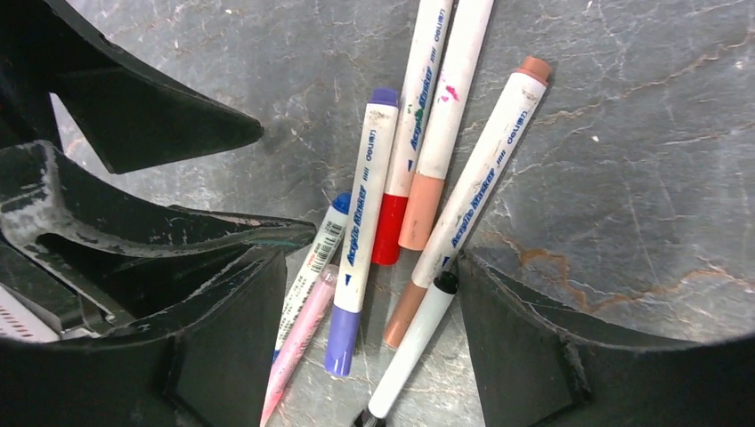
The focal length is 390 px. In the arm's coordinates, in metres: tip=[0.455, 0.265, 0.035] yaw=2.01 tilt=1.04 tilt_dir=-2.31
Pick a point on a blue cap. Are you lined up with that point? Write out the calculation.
Blue cap: at (345, 319)
Going straight down, the gripper lands at: (390, 255)
Error right in the picture ≈ -0.020 m
Error up in the picture ≈ -0.029 m
Picture right, in the arm's axes = (cos(yaw), sin(yaw)) = (cos(2.01), sin(2.01)) = (-0.425, 0.905)
Picture up, in the arm's axes = (-sin(yaw), cos(yaw)) = (-0.905, -0.425)
Move = error right × picture right + error up × picture up = -0.020 × (-0.425, 0.905) + (-0.029) × (-0.905, -0.425) = (0.035, -0.006) m
Goal = tip + move = (0.455, 0.265) + (0.035, -0.006) = (0.490, 0.259) m
Distance to move = √(0.035² + (-0.006)²) = 0.036 m
Lined up (within 0.02 m)? 0.036 ≥ 0.02, so no
